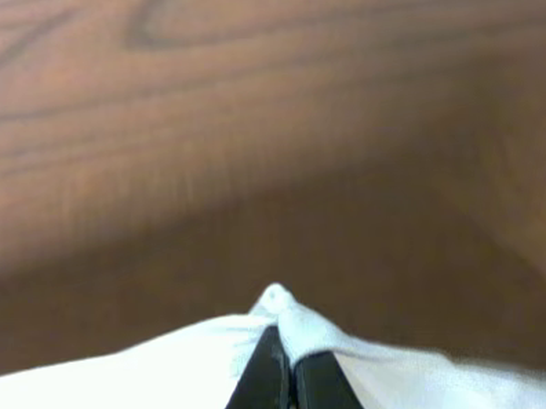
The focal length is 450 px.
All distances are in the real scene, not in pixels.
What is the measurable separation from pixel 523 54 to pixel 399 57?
51 millimetres

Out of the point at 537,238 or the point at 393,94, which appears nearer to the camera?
the point at 537,238

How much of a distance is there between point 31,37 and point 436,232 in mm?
251

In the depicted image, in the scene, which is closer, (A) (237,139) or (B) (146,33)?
(A) (237,139)

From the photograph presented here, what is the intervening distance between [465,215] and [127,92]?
0.581 feet

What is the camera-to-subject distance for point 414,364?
175 mm

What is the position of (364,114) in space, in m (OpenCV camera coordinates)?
(0.041, -0.040, 0.197)

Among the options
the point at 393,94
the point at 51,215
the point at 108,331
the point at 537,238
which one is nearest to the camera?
the point at 537,238

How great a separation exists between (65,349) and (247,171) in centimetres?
12.6

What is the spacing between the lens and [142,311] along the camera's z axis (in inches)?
8.46

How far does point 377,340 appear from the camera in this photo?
0.594 ft

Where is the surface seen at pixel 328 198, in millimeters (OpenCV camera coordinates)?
(25, -3, 196)

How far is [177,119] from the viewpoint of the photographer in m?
0.226

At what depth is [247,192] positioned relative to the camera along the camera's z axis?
0.683 ft

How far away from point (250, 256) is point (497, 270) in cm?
10.3

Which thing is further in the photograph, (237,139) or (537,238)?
(237,139)

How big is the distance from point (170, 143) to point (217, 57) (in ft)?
0.163

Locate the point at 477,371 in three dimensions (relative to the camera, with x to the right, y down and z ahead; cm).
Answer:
(7.8, 6.4, 16.8)

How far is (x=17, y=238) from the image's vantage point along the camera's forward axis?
0.244 meters

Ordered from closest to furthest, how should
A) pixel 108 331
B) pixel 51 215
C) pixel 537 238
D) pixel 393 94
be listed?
pixel 537 238, pixel 393 94, pixel 108 331, pixel 51 215

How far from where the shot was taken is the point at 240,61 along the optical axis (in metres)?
0.220

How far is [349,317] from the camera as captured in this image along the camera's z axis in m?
0.186

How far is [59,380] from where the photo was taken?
0.223 m
